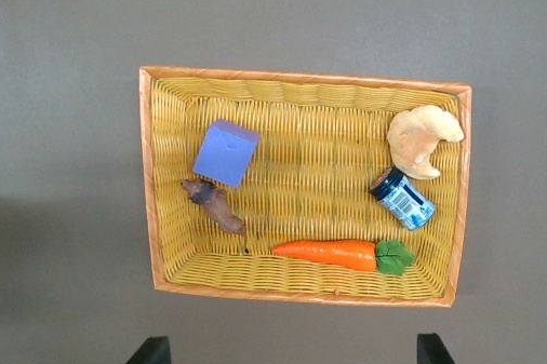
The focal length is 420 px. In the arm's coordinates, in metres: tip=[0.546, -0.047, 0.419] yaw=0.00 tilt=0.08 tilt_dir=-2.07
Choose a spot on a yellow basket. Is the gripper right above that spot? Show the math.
Yellow basket: at (149, 176)
Spot straight below the gripper: (324, 175)
Offset right in the picture ≈ -0.210 m
Offset up in the picture ≈ 0.012 m
Picture right, in the arm's axes = (cos(yaw), sin(yaw)) = (cos(0.00), sin(0.00)) = (1.000, 0.000)
Picture up, in the arm's axes = (-sin(yaw), cos(yaw)) = (0.000, 1.000)
Move = offset right × picture right + offset up × picture up = -0.210 × (1.000, 0.000) + 0.012 × (0.000, 1.000) = (-0.210, 0.012) m
Target = tip + move = (0.546, -0.047) + (-0.210, 0.012) = (0.336, -0.035) m
Length of the move = √((-0.210)² + 0.012²) = 0.210 m
Lined up (within 0.02 m)? 0.210 ≥ 0.02, so no
